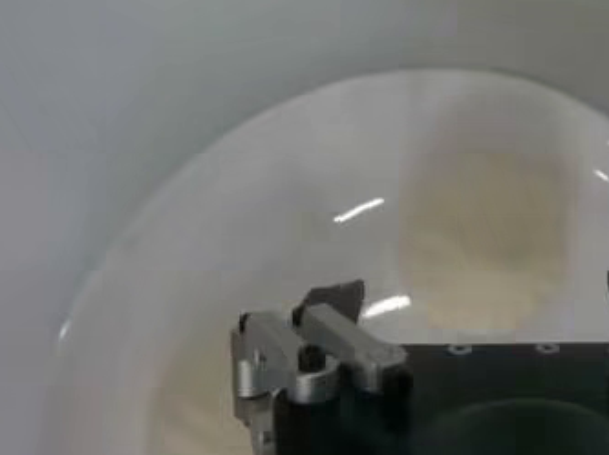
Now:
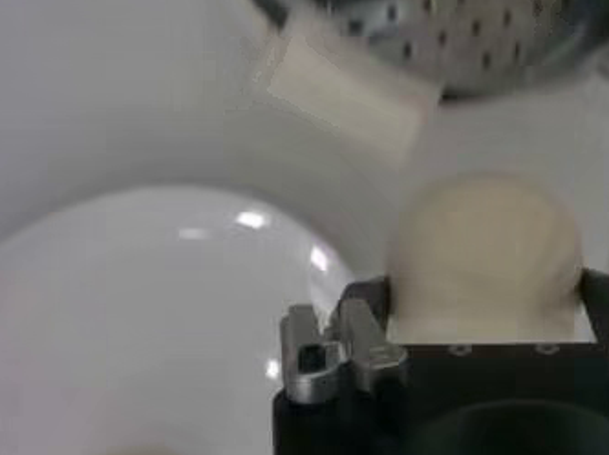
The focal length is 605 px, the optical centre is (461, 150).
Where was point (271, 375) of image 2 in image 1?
hidden
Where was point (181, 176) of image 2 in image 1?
[394, 67]
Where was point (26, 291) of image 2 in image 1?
[200, 280]
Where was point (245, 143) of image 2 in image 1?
[479, 3]
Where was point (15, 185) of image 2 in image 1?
[152, 113]
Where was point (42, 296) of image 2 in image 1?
[226, 286]
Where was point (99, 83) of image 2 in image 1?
out of view
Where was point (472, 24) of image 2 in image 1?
out of view
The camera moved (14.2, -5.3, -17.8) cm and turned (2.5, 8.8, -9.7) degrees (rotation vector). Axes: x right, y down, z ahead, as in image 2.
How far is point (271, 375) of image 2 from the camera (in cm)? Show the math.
Match in image 1: hidden, so can't triangulate
Depth ~ 46.8 cm
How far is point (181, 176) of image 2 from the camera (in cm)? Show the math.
Match in image 1: (394, 67)
Lens distortion: small
Without the rotation = (394, 67) rotated by (-2.5, -8.8, 9.7) degrees = (312, 73)
Parallax in x = 312 - 181 = 131 px
Pixels from centre = 312 - 461 = -149 px
Depth = (focal length * move right - pixels from centre * move ahead) / parallax = (605 * 14.2 - (-149) * (-17.8)) / 131 = (8591 - 2652.2) / 131 = 5938.8 / 131 = 45.3 cm
